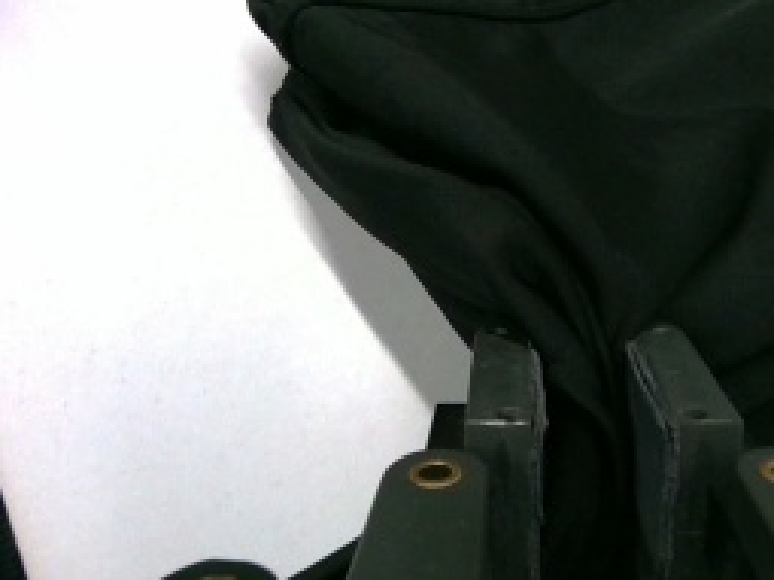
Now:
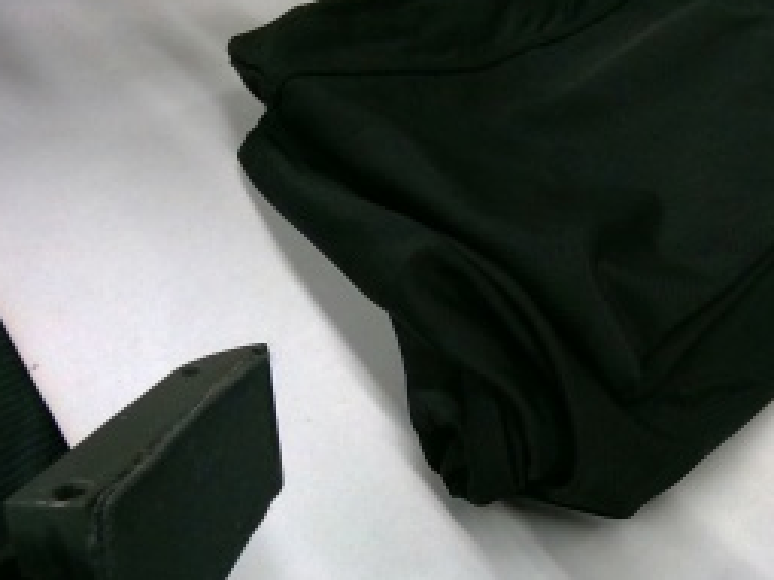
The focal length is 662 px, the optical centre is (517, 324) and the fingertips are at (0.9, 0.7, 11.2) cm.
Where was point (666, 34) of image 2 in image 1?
out of view
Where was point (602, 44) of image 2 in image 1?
[703, 8]
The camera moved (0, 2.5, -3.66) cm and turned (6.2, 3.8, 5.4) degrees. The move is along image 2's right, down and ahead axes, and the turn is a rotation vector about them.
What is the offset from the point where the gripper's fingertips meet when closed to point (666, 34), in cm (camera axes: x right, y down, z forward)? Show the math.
Same point in image 1: out of view, so can't triangulate
Depth: about 20.9 cm
Right of the camera = (x - centre x) * depth / focal length = (666 - 517) * 20.9 / 662 = 4.7 cm
Down from the camera = (y - centre y) * depth / focal length = (34 - 324) * 20.9 / 662 = -9.2 cm
From the fingertips = (right, down, depth) - fingertips = (4.7, -9.2, 20.9) - (0.9, 0.7, 11.2) = (3.8, -9.9, 9.7) cm
Is that point where the fingertips would close? no
